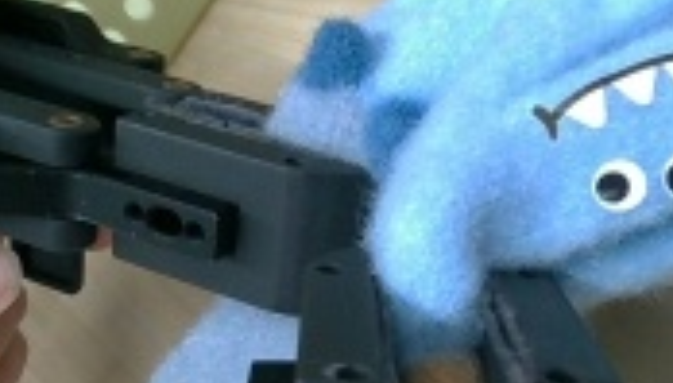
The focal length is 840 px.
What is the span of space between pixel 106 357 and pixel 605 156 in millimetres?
188

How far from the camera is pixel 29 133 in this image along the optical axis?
0.408ft

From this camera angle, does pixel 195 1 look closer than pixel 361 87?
No

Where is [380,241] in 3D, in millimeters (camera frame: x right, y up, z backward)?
(5, -6, -97)

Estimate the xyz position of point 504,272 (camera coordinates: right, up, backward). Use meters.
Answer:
(0.019, -0.010, -0.097)

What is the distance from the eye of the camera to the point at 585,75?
0.094 metres

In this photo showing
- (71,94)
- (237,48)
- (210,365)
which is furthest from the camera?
(237,48)

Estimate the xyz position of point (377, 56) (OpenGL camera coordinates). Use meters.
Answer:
(0.005, 0.018, -0.112)

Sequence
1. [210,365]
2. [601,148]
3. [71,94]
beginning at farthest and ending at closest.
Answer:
[71,94] > [210,365] > [601,148]

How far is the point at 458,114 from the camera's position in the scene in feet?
0.320

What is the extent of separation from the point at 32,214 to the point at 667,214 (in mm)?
89

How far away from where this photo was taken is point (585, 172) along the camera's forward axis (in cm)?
9.2

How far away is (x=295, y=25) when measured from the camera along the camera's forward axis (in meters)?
0.259

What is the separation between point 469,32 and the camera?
103 millimetres

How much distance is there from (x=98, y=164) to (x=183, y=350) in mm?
31

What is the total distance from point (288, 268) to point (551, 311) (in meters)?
0.033

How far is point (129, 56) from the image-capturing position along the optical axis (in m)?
0.174

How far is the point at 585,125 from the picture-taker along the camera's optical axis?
92mm

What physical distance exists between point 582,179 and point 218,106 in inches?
2.75

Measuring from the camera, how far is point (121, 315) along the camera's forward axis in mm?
249

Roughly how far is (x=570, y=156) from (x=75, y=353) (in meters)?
0.201

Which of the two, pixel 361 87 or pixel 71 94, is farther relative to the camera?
pixel 71 94

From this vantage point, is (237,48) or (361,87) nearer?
(361,87)
